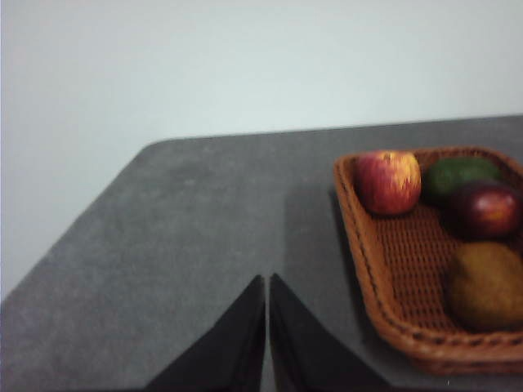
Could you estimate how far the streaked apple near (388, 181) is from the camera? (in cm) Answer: 38.7cm
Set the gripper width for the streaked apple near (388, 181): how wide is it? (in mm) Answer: 68mm
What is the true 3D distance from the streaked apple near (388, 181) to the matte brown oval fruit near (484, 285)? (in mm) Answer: 152mm
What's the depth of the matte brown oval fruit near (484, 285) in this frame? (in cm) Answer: 25.9cm
